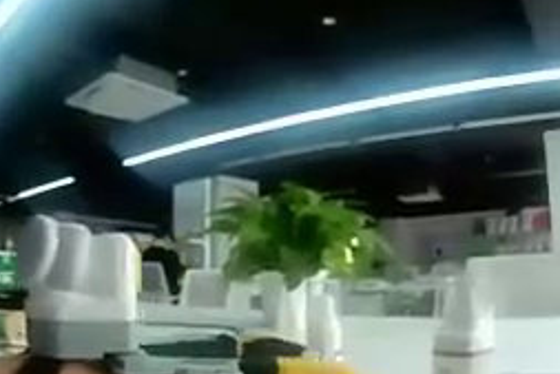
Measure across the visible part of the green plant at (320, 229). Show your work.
True size ≈ 30.3 cm
Endpoints: (231, 245), (373, 221)
Size in the image = √((373 - 231)² + (245 - 221)²) = 144 px
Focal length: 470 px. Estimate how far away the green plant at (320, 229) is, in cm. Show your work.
Depth = focal length · true size / size in the image = 470 · 30.3 / 144 = 98.9 cm
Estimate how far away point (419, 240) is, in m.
5.347
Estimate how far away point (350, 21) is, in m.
3.118
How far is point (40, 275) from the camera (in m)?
0.202
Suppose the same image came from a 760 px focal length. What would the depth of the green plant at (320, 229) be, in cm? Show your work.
Depth = focal length · true size / size in the image = 760 · 30.3 / 144 = 159.9 cm
